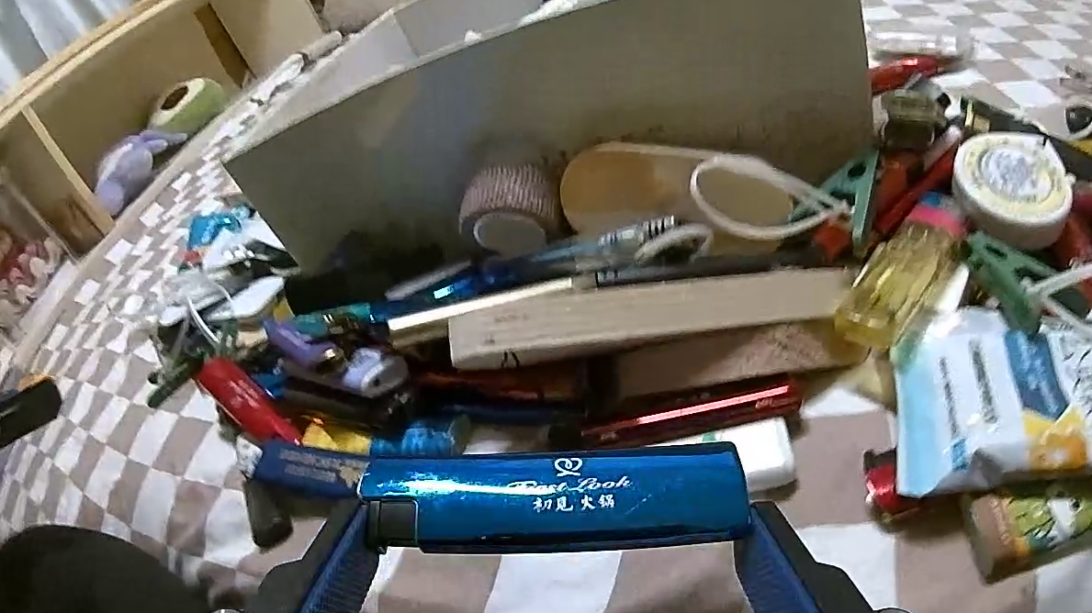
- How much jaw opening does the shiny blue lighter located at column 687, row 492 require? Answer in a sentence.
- The true width of the shiny blue lighter located at column 687, row 492 is 19 millimeters.
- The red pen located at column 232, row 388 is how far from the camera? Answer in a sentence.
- From where the picture was taken, the red pen located at column 232, row 388 is about 247 millimeters away.
